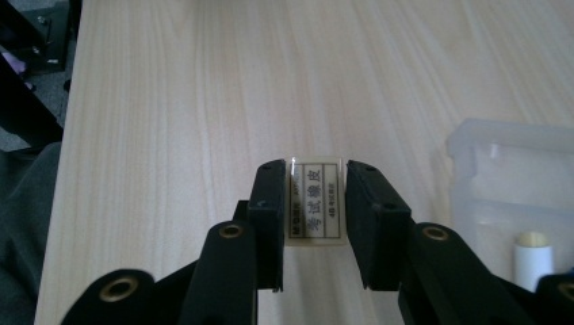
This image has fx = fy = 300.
please estimate depth for the small eraser at pixel (x=314, y=203)
Report lengths in millimetres. 88 millimeters from the camera.
please estimate depth for the spot at (x=129, y=168)
Report lengths in millimetres. 161 millimeters from the camera.
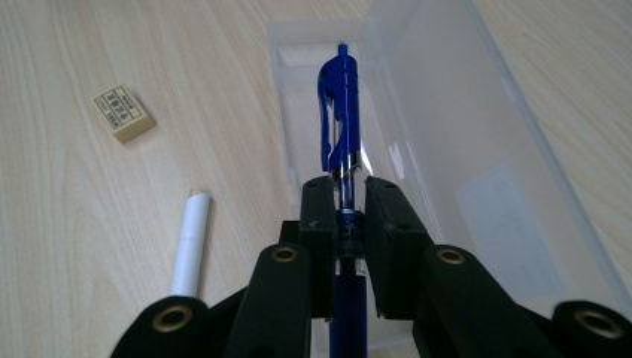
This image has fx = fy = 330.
please estimate depth for the blue pen at pixel (x=340, y=112)
Report lengths in millimetres. 100 millimeters from the camera.
please estimate depth for the spot at (x=593, y=203)
Report lengths in millimetres. 208 millimeters from the camera.
